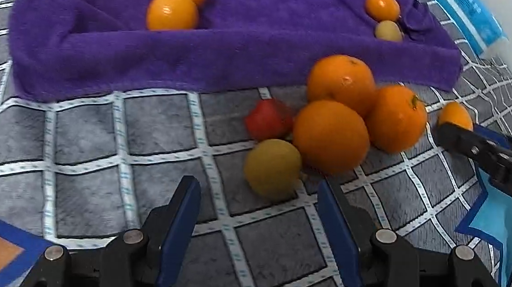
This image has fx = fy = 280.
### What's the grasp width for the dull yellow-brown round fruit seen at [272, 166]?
It's about 1.0 in across.

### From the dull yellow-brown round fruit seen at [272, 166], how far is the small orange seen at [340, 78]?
I get 2.5 in.

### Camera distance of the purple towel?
9.0 in.

